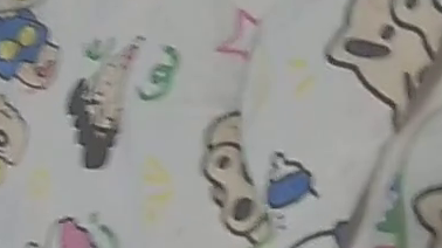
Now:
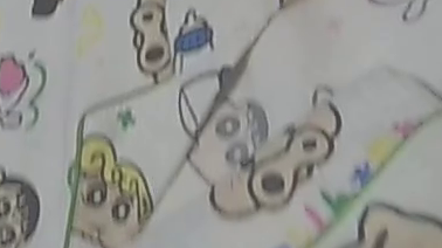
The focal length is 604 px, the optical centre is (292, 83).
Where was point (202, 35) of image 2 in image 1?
[300, 182]
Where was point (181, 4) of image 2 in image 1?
[263, 143]
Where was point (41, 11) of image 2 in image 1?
[93, 161]
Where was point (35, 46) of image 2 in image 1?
[96, 205]
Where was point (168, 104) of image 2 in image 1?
out of view
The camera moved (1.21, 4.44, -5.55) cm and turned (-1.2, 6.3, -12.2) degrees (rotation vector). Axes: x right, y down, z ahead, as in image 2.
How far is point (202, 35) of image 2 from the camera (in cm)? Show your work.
Match in image 1: (300, 182)
Lens distortion: small
With the camera's turn undone = (300, 182) rotated by (1.2, -6.3, 12.2) degrees = (214, 162)
Parallax in y = 162 - 35 = 127 px
Pixels from centre = 162 - 83 = 79 px
Depth = (focal length · move down - pixels from centre · move ahead) / parallax = (604 · 4.44 - 79 · (-5.55)) / 127 = (2681.76 - (-438.45)) / 127 = 3120.21 / 127 = 24.6 cm
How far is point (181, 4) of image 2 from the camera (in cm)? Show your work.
Match in image 1: (263, 143)
Lens distortion: small
With the camera's turn undone = (263, 143) rotated by (1.2, -6.3, 12.2) degrees = (186, 116)
Parallax in y = 116 - 4 = 112 px
Pixels from centre = 116 - 83 = 33 px
Depth = (focal length · move down - pixels from centre · move ahead) / parallax = (604 · 4.44 - 33 · (-5.55)) / 112 = (2681.76 - (-183.15)) / 112 = 2864.91 / 112 = 25.6 cm
